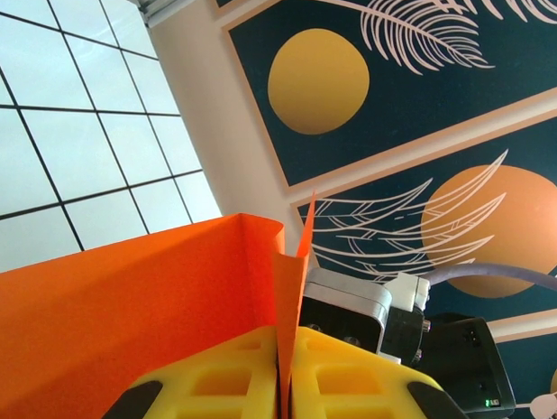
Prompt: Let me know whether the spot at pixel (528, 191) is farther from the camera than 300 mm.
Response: Yep.

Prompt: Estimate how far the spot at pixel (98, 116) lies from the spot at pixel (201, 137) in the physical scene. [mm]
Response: 246 mm.

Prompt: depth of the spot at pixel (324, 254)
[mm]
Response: 692 mm.

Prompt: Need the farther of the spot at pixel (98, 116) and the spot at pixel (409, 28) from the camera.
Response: The spot at pixel (409, 28).

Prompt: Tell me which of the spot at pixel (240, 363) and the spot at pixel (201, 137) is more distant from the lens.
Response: The spot at pixel (201, 137).

